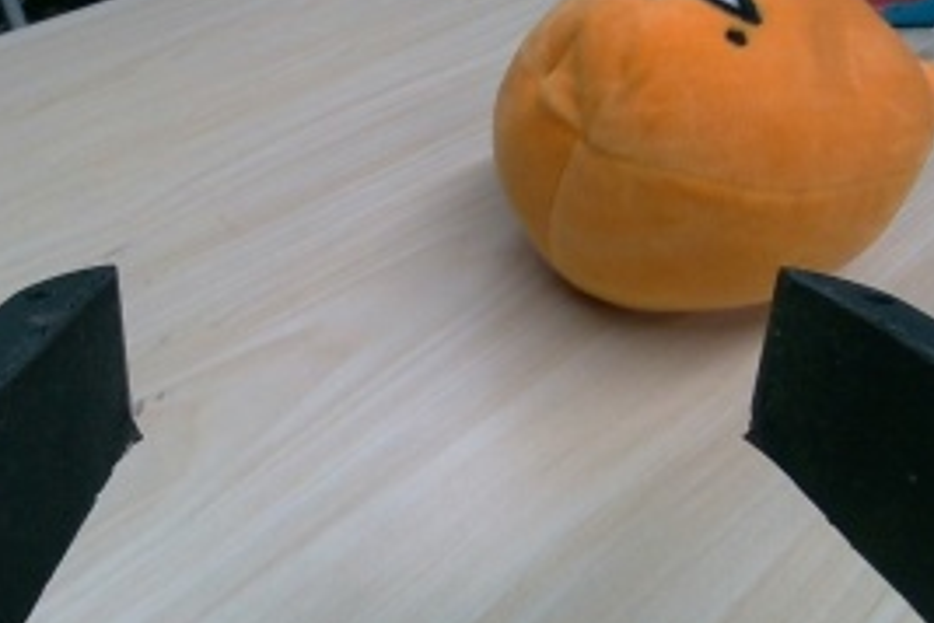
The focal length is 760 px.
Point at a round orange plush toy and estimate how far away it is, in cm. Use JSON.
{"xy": [722, 113], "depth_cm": 19.5}
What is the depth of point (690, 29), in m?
0.199
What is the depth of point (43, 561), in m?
0.075
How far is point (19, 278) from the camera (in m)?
0.302
